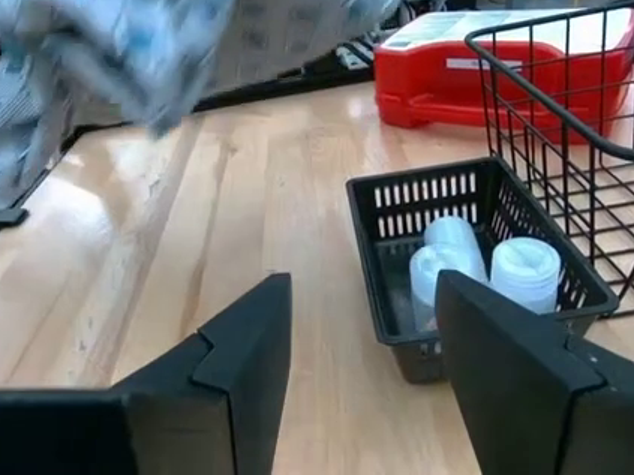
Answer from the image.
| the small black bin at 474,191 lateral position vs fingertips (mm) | 108 to the right |
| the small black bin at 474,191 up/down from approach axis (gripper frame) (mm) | 59 down |
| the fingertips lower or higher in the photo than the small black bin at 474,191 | lower |
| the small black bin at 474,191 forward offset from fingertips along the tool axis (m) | 0.253 |
